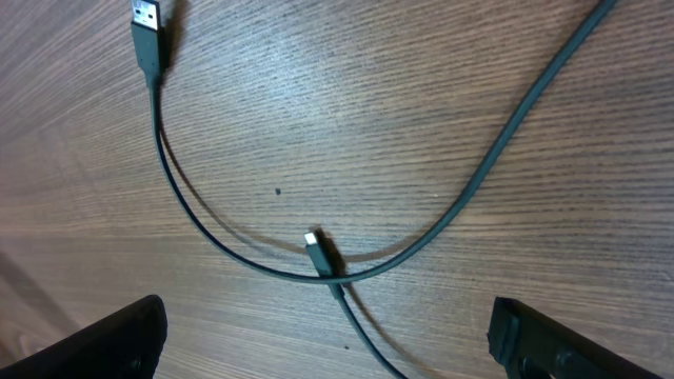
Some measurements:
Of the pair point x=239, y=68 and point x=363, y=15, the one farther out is point x=239, y=68.
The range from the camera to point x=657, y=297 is 4.9 inches.
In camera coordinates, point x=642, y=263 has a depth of 4.8 inches.
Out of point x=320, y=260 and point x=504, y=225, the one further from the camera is point x=320, y=260.
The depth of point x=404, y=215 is 6.2 inches.
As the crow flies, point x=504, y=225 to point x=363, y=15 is 4.0 inches.
